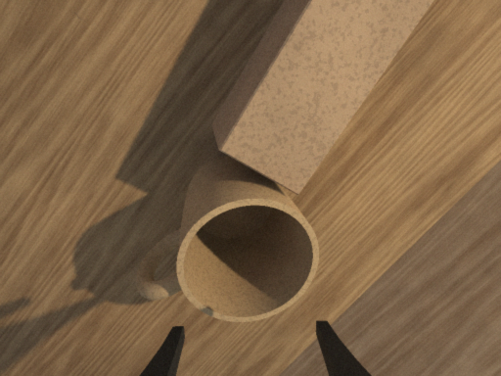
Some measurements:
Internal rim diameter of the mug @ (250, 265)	6 centimetres
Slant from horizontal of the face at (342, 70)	0°
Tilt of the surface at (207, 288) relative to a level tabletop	89°
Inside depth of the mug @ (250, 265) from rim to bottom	8 centimetres
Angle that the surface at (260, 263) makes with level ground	88°
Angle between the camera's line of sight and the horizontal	67°
